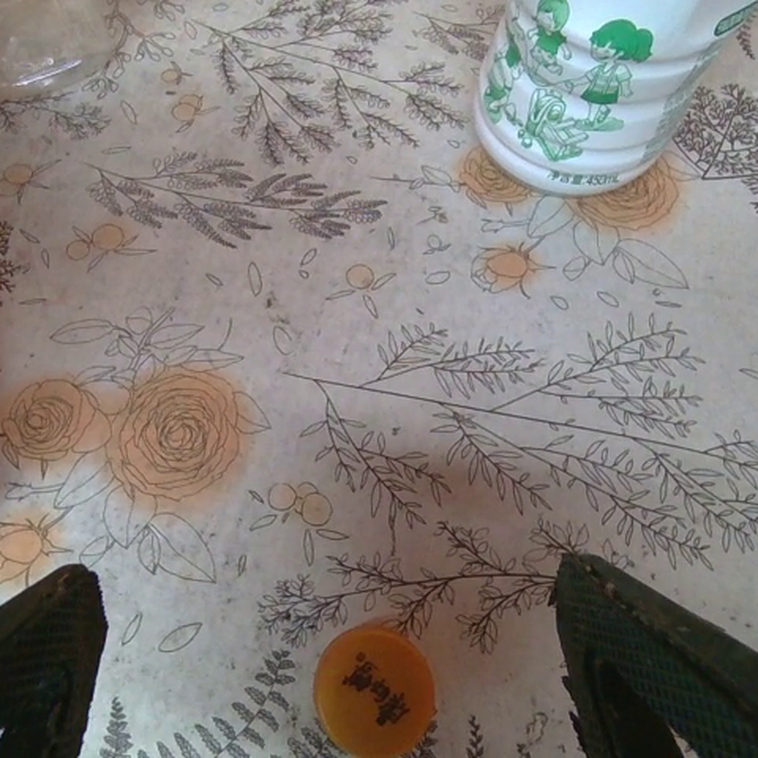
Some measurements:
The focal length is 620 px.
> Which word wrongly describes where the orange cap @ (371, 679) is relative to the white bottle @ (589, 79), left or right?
right
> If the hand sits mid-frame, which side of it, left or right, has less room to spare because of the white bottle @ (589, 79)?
right
